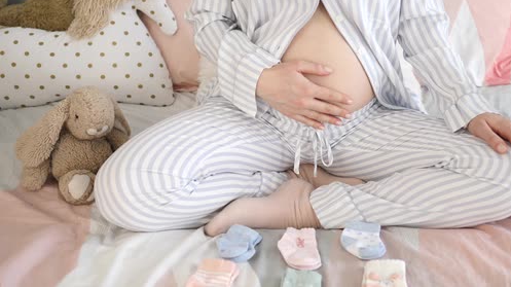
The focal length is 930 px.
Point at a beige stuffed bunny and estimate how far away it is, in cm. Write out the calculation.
Pixel: (72, 143)
Edge pixels: (30, 189), (112, 100)
Size in pixels = √((112 − 30)² + (189 − 100)²) = 121 px
Physical size ≈ 23.8 cm
Depth = focal length × physical size / size in pixels = 930 × 23.8 / 121 = 182.9 cm
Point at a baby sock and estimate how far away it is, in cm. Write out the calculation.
Pixel: (300, 249)
Edge pixels: (287, 228), (314, 268)
Size in pixels = √((314 − 287)² + (268 − 228)²) = 48 px
Physical size ≈ 8.3 cm
Depth = focal length × physical size / size in pixels = 930 × 8.3 / 48 = 160.8 cm
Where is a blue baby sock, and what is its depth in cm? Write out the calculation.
Pixel: (238, 243)
Edge pixels: (219, 250), (260, 235)
Size in pixels = √((260 − 219)² + (250 − 235)²) = 44 px
Physical size ≈ 7.5 cm
Depth = focal length × physical size / size in pixels = 930 × 7.5 / 44 = 158.5 cm
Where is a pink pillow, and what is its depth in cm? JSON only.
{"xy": [494, 15], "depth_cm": 226.2}
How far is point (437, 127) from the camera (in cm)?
178.2
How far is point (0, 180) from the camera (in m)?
1.854
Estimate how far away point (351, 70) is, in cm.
177.7
